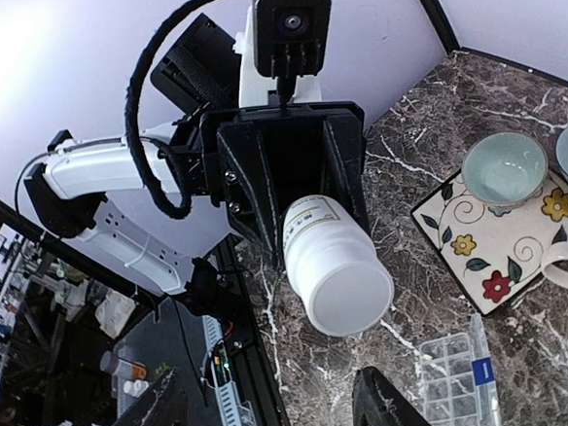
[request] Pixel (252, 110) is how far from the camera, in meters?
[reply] Roughly 0.192 m
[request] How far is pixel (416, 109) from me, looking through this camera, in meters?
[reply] Roughly 0.629 m
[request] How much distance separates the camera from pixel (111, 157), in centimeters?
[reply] Roughly 31.6 cm
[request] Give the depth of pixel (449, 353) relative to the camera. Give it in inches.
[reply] Roughly 13.8 in
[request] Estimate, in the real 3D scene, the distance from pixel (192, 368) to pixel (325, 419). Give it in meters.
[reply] Roughly 0.328 m
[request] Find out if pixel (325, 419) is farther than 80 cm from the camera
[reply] Nope
